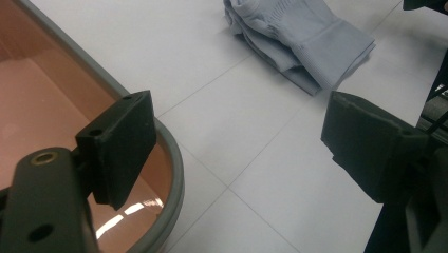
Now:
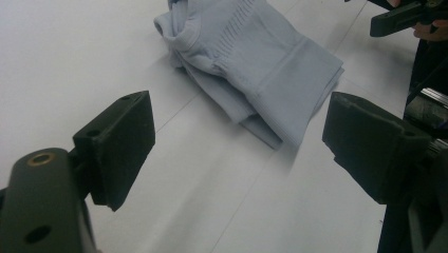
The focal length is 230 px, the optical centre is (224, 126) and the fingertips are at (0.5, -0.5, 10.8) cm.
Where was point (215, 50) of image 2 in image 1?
[269, 17]
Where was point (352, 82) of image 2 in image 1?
[383, 59]
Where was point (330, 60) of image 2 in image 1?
[362, 37]
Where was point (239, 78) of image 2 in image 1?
[287, 34]
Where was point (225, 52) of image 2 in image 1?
[277, 18]
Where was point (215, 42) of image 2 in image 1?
[269, 12]
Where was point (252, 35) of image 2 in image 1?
[297, 11]
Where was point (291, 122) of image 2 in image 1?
[328, 71]
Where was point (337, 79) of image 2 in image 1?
[368, 53]
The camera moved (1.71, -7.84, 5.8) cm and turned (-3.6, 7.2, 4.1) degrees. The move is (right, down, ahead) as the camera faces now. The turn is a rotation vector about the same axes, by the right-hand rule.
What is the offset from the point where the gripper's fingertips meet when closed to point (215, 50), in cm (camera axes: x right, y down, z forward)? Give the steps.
Match in image 1: (269, 17)
Lens distortion: small
Without the rotation = (269, 17) rotated by (3.6, -7.2, -4.1) degrees = (232, -1)
Shift in y = -1 − 50 = -51 px
Pixels from centre = -1 − 126 = -127 px
Depth = (focal length × move down − pixels from centre × move ahead) / shift = (230 × (-7.84) − (-127) × 5.8) / (-51) = (-1803.2 − (-736.6)) / (-51) = -1066.6 / (-51) = 20.9 cm
Right of the camera = (x − centre x) × depth / focal length = (215 − 224) × 20.9 / 230 = -0.8 cm
Down from the camera = (y − centre y) × depth / focal length = (50 − 126) × 20.9 / 230 = -6.9 cm
Offset = (right, down, depth) − fingertips = (-0.8, -6.9, 20.9) − (0.5, -0.5, 10.8) = (-1.3, -6.4, 10.1) cm
If I closed now, would that point be between the fingertips? no
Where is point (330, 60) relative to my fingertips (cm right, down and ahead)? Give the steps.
Match in image 1: (362, 37)
Lens distortion: small
Without the rotation = (362, 37) rotated by (3.6, -7.2, -4.1) degrees = (322, 18)
Shift in y = 18 − 60 = -42 px
Pixels from centre = 18 − 126 = -108 px
Depth = (focal length × move down − pixels from centre × move ahead) / shift = (230 × (-7.84) − (-108) × 5.8) / (-42) = (-1803.2 − (-626.4)) / (-42) = -1176.8 / (-42) = 28.0 cm
Right of the camera ≈ 13.0 cm
Down from the camera ≈ -8.1 cm
Offset = (right, down, depth) − fingertips = (13.0, -8.1, 28.0) − (0.5, -0.5, 10.8) = (12.5, -7.6, 17.2) cm
If I closed now, would that point be between the fingertips? no
